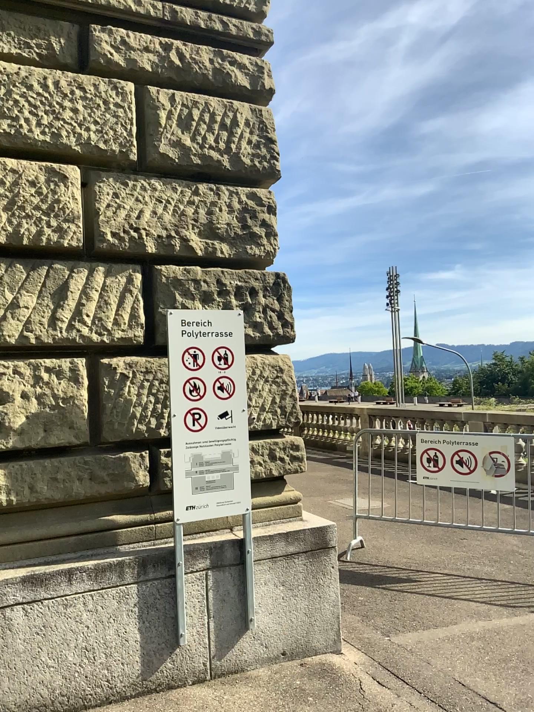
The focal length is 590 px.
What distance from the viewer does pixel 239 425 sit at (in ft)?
10.5

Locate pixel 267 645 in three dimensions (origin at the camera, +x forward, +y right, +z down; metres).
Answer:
(3.23, 0.01, 1.62)

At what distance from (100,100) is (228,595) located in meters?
2.74

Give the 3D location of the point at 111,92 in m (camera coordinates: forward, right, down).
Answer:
(3.23, -0.84, -1.40)

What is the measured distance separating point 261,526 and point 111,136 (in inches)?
91.3

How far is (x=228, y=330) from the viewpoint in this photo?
320 centimetres

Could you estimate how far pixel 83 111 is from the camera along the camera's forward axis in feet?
10.4

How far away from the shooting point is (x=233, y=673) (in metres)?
3.16

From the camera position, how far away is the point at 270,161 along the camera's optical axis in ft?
11.8

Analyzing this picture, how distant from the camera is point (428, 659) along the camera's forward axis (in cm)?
331

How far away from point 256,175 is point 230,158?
0.18 meters

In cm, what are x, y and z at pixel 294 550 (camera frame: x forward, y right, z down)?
(335, 16, 114)

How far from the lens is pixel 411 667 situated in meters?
3.23

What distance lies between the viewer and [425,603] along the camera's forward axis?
4105 mm

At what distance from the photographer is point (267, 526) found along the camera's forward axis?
3.39 m
